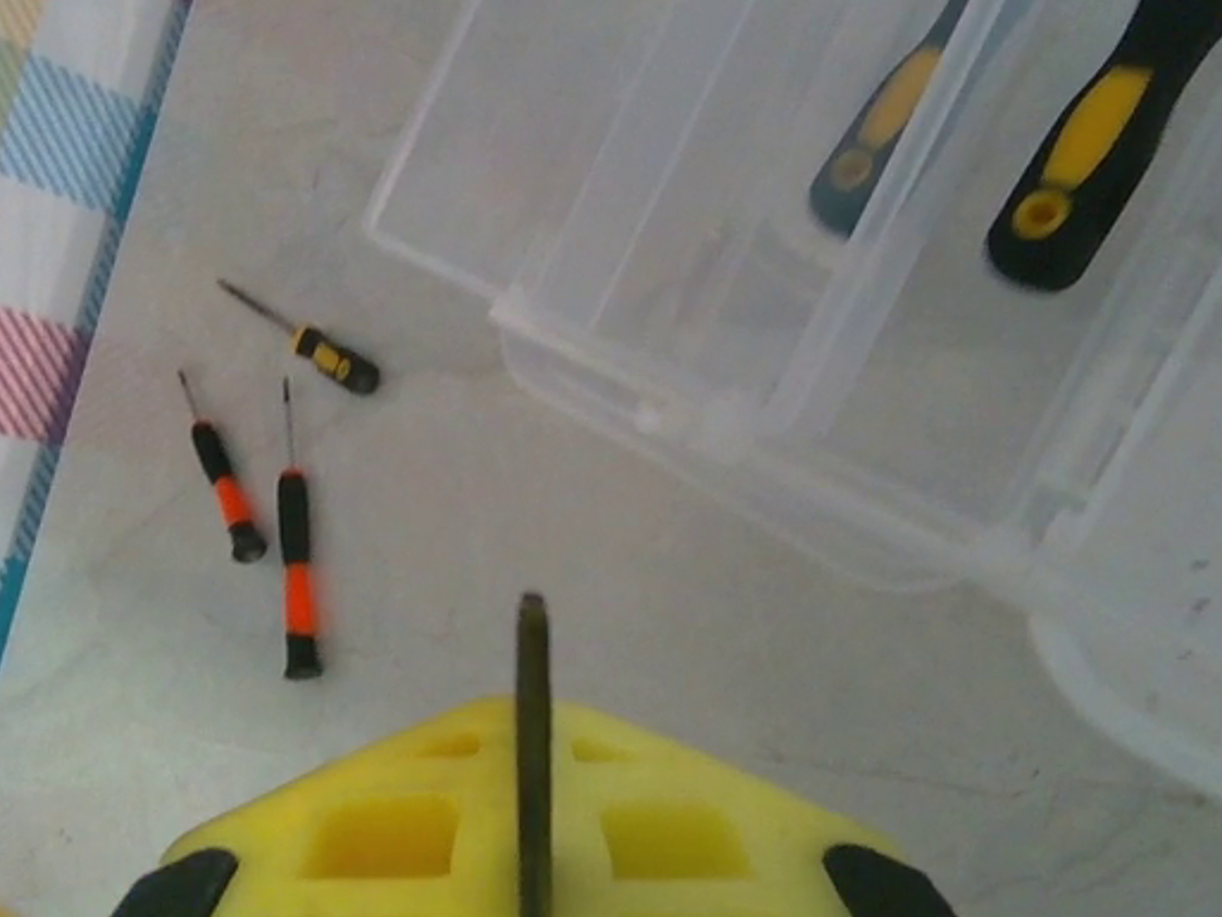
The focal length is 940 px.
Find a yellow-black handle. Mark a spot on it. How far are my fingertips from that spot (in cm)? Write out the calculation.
Where the fingertips would meet: at (527, 749), depth ≈ 9.3 cm
Yellow-black handle: at (1082, 177), depth ≈ 15.8 cm
Forward = object depth − fingertip depth = 15.8 − 9.3 = 6.5 cm
Right of the fingertips ≈ 9.6 cm
Down from the fingertips ≈ -7.2 cm
Total distance = √(forward² + right² + down²) = √(6.5² + 9.6² + (-7.2)²) = 13.6 cm
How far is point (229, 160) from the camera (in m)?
0.559
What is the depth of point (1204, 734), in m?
0.145
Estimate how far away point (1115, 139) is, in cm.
15.7
